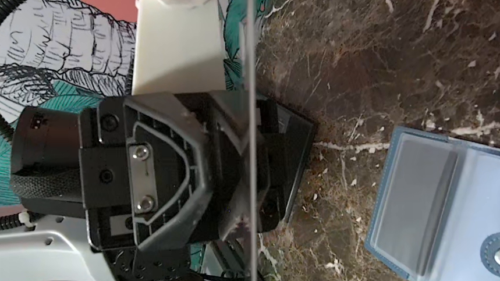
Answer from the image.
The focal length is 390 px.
End to end, the grey panel at x=413, y=205 spans about 9.4 cm.
